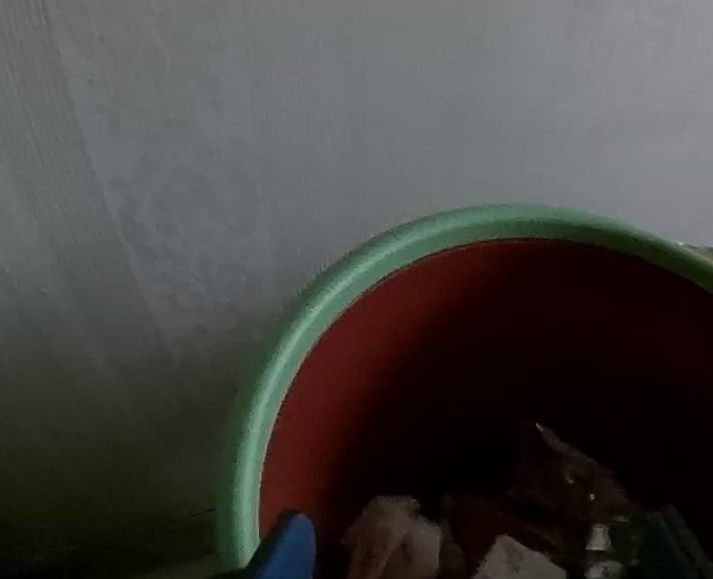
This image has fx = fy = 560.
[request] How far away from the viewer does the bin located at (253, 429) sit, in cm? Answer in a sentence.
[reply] In this image, the depth of the bin located at (253, 429) is roughly 16.2 cm.
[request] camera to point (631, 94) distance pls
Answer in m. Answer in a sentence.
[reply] Seen from the camera, point (631, 94) lies at a depth of 0.326 m.
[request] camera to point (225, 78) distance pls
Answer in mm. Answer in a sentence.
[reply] Along the camera's viewing axis, point (225, 78) is 259 mm out.
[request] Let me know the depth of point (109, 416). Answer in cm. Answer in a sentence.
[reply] Looking through the camera, point (109, 416) is about 40.1 cm away.
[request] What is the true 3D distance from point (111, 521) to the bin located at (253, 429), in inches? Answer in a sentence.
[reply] The distance from point (111, 521) to the bin located at (253, 429) is 17.7 in.
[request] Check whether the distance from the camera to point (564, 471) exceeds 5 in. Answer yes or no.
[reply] Yes.
